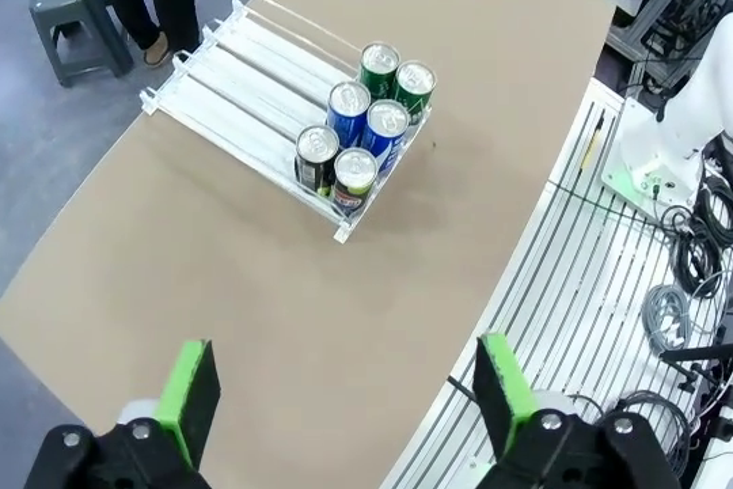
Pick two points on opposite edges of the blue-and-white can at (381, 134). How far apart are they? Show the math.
Real size ≈ 4.7 cm
Edges: (365, 129), (401, 142)
Size in pixels = √((401 - 365)² + (142 - 129)²) = 38 px
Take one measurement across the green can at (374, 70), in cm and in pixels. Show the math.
Real size ≈ 4.5 cm
Edges: (360, 67), (394, 75)
Size in pixels = √((394 - 360)² + (75 - 67)²) = 35 px
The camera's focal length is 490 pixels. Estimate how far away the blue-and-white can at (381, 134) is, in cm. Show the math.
Depth = focal length × real size / size in pixels = 490 × 4.7 / 38 = 60.6 cm
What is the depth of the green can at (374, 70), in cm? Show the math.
Depth = focal length × real size / size in pixels = 490 × 4.5 / 35 = 63.0 cm
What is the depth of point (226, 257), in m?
0.65
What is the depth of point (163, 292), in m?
0.63
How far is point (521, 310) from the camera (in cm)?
79.6
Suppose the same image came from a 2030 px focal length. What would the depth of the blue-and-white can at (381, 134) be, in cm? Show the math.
Depth = focal length × real size / size in pixels = 2030 × 4.7 / 38 = 251.1 cm
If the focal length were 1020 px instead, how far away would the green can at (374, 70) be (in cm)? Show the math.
Depth = focal length × real size / size in pixels = 1020 × 4.5 / 35 = 131.1 cm
